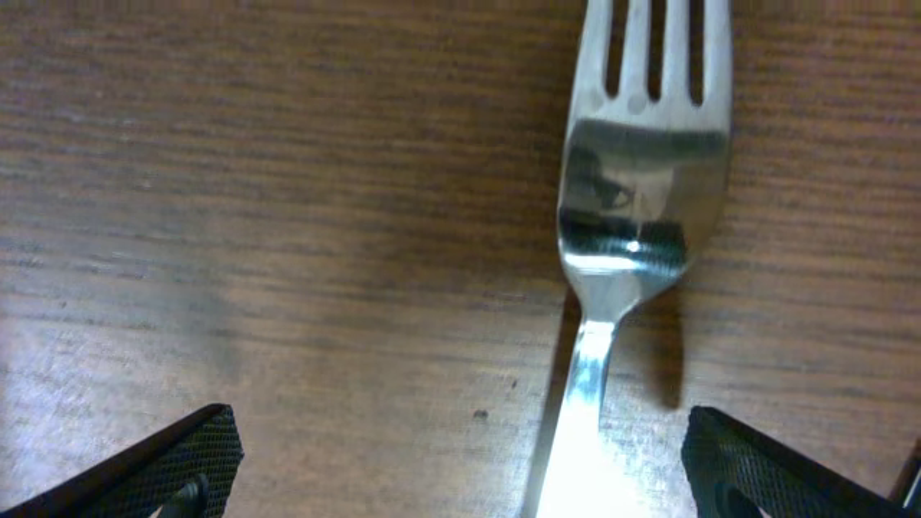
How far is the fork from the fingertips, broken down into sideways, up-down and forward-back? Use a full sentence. The gripper-frame move from the fingertips to the fork is 33 millimeters right, 55 millimeters up and 10 millimeters forward.
